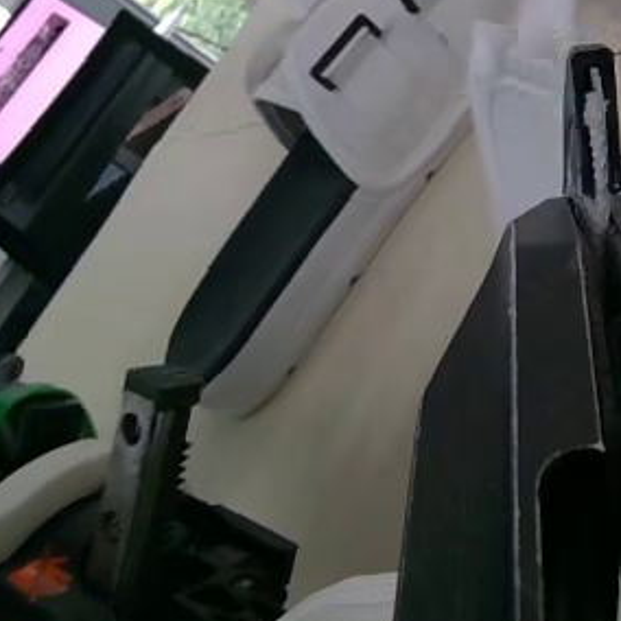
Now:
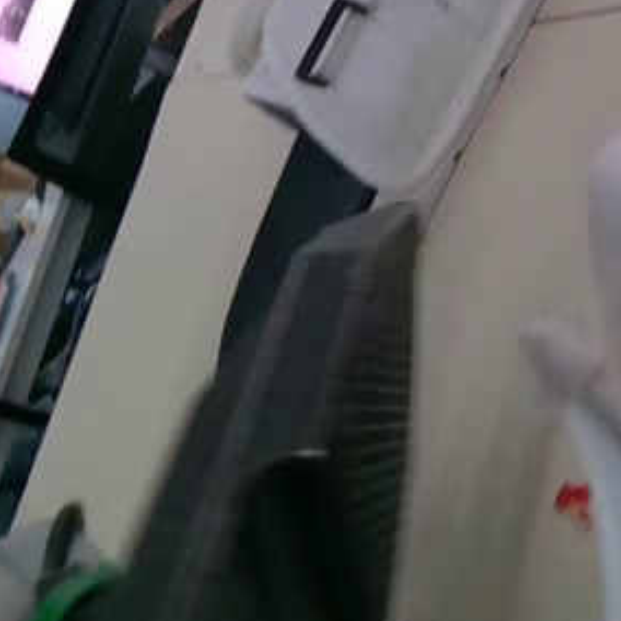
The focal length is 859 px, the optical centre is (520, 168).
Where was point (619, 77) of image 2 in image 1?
hidden
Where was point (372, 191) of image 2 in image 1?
[353, 186]
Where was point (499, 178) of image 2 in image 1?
[464, 191]
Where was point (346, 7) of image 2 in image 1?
[364, 26]
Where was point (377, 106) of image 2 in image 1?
[372, 113]
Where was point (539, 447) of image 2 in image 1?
hidden
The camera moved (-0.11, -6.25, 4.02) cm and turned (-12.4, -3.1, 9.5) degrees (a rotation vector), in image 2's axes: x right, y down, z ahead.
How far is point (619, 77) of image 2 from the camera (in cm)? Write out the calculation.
In image 1: hidden, so can't triangulate
Depth by eye ≈ 25.2 cm
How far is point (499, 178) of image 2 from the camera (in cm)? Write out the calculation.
In image 1: (464, 191)
Lens distortion: small
With the camera's turn undone = (464, 191) rotated by (12.4, 3.1, -9.5) degrees = (499, 9)
Disparity in y = 9 - 178 = -169 px
Pixels from centre = 9 - 168 = -159 px
Depth = (focal length · move down - pixels from centre · move ahead) / disparity = (859 · (-6.25) - (-159) · 4.02) / (-169) = (-5368.75 - (-639.18)) / (-169) = -4729.57 / (-169) = 28.0 cm
